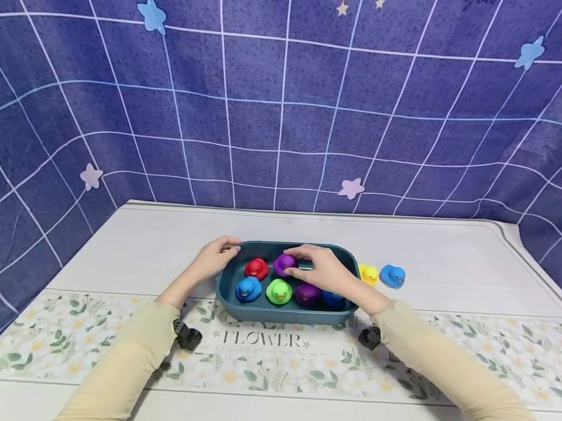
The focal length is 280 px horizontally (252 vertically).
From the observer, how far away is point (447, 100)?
49.5cm

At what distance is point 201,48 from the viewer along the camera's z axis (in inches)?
18.02

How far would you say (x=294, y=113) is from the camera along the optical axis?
0.541 meters

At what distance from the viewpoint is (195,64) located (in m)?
0.481

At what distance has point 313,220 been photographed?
704 millimetres

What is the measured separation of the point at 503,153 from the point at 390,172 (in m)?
0.253

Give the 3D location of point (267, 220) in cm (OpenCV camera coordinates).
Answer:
(-3.3, 2.7, 69.4)

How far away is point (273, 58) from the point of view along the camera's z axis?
47.8 centimetres

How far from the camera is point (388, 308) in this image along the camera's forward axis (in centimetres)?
37.3

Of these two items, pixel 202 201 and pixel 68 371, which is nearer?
pixel 68 371

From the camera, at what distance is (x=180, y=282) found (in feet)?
1.433

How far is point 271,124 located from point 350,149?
0.180 m

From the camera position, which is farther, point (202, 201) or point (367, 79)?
point (202, 201)

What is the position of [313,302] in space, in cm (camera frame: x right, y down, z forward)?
(5.8, 18.3, 49.6)

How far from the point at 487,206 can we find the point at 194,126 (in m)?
0.733

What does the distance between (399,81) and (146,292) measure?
0.614 m

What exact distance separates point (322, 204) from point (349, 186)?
90 millimetres

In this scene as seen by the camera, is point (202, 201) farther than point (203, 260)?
Yes

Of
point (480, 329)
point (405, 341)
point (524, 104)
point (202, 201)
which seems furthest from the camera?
point (202, 201)

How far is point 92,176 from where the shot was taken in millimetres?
635

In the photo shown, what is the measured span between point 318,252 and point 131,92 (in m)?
0.486

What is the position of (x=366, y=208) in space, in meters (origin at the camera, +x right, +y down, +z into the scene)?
(0.221, -0.005, 0.717)

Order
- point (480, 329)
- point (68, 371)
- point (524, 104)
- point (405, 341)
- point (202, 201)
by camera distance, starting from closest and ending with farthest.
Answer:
point (405, 341)
point (68, 371)
point (480, 329)
point (524, 104)
point (202, 201)
